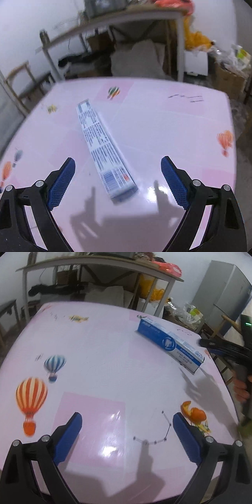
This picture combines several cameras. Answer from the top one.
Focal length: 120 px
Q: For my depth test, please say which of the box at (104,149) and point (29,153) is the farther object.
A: point (29,153)
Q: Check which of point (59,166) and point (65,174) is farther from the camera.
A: point (59,166)
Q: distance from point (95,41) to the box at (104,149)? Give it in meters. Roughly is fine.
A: 1.53
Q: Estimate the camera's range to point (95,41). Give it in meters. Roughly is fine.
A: 1.19
